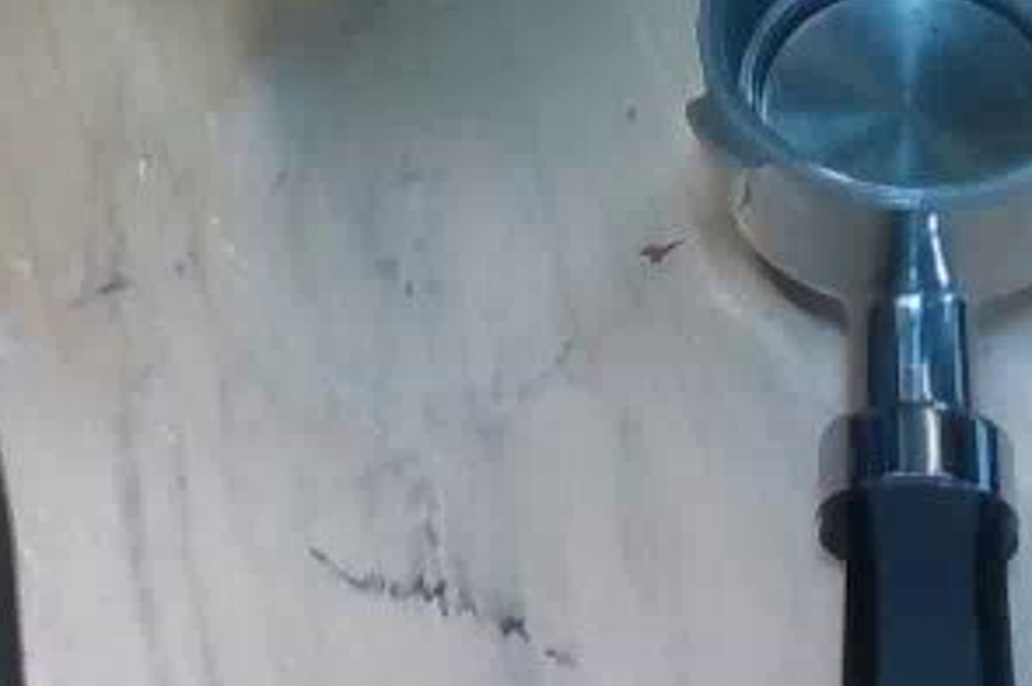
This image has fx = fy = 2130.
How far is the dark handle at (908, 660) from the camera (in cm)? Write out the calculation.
Actual size: about 2.0 cm
Edges: (844, 662), (1008, 658)
Size in pixels = sqrt((1008 - 844)^2 + (662 - 658)^2) = 164 px
Depth = focal length * actual size / size in pixels = 2130 * 2.0 / 164 = 26.0 cm
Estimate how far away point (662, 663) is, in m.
0.290
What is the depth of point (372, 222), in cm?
32.6
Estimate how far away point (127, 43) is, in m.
0.344
